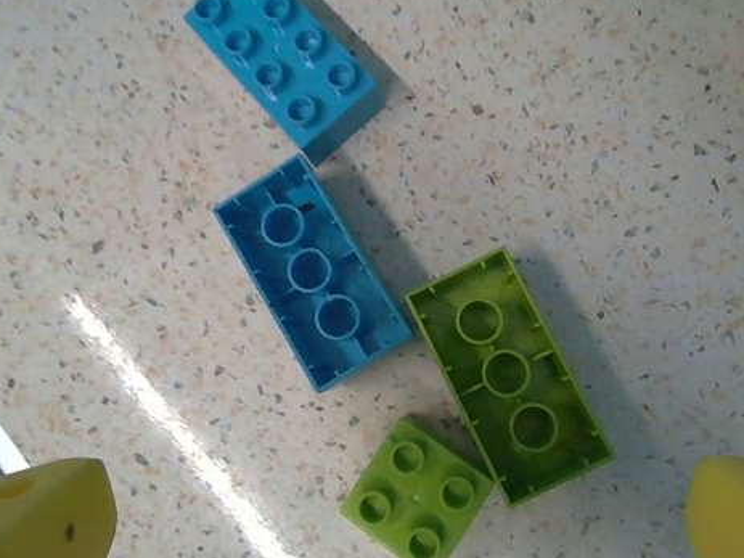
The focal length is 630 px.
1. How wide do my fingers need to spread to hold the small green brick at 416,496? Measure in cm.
3.2 cm
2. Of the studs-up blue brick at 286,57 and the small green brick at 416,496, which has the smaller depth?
The small green brick
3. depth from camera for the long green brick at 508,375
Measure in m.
0.178 m
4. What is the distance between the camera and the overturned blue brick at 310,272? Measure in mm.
190 mm
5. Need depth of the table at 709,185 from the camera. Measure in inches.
7.7 in
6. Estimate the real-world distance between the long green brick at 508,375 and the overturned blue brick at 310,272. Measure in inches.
2.6 in
